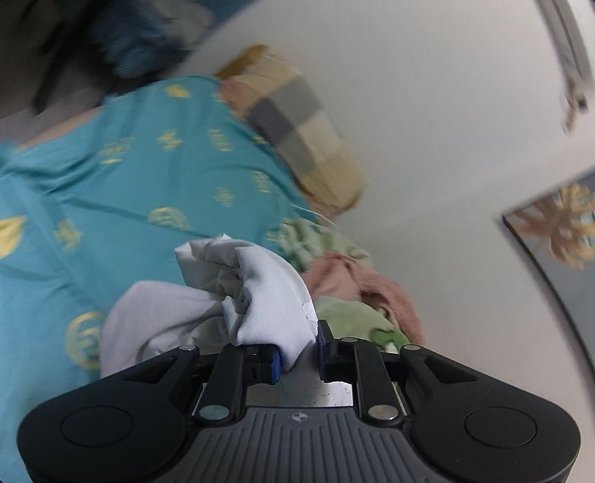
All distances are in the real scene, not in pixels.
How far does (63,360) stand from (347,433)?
0.331m

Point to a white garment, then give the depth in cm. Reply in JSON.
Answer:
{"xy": [259, 296], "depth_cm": 12.0}

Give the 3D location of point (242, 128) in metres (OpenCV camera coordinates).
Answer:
(-0.172, -0.357, 0.852)

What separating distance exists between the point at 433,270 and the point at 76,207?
47.59 inches

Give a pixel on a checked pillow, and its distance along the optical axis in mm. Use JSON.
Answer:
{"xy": [301, 133], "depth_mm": 1014}

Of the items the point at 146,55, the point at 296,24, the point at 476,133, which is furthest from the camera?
the point at 476,133

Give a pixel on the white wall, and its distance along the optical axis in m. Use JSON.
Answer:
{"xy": [433, 106], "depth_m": 1.112}

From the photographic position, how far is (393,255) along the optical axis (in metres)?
1.344

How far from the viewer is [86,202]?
0.332m

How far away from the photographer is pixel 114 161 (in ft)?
1.300

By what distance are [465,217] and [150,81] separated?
1637mm

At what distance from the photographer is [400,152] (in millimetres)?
1257

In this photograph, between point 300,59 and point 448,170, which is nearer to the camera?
point 300,59

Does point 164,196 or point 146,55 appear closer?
point 164,196

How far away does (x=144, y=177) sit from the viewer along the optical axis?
0.460 meters

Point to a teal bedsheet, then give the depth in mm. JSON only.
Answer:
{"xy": [123, 191], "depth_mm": 405}

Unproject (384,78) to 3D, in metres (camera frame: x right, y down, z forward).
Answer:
(0.374, -0.715, 1.073)

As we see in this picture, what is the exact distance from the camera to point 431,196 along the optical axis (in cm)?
136.8

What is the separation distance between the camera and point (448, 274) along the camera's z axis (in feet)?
3.479

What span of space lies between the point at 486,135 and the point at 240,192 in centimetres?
122.3

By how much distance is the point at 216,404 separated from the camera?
0.060 m
